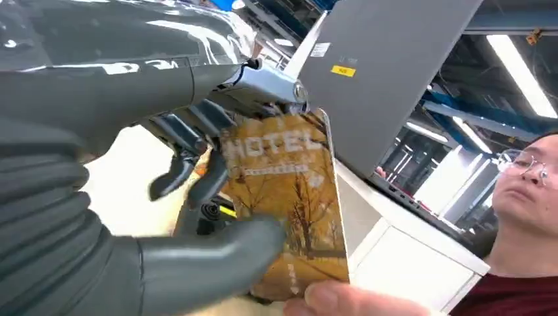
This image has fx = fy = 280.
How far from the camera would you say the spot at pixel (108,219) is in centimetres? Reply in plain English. Looking through the camera, the spot at pixel (108,219) is about 38.2 cm away.
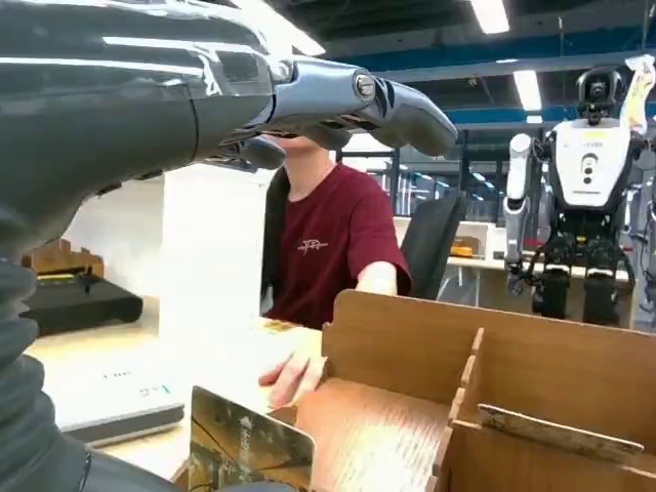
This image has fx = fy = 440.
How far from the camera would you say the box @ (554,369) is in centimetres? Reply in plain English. Looking through the camera, the box @ (554,369) is about 22.5 cm away.
